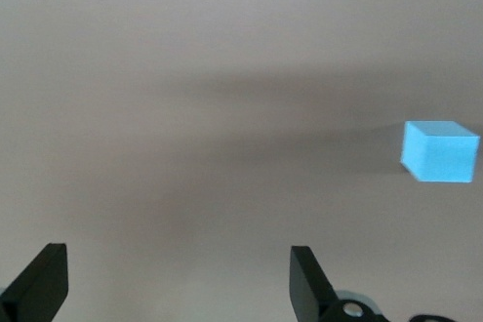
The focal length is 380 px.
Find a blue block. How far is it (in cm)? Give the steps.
Position in the image: (440, 149)
Edge pixels: (439, 182), (441, 121)
Size in pixels = √((441 - 439)² + (182 - 121)²) = 61 px
Real size ≈ 7.8 cm
Distance from the camera = focal length · real size / size in pixels = 380 · 7.8 / 61 = 48.6 cm
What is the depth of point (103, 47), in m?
0.52
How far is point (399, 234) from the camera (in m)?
0.55
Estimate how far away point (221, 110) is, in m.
0.52
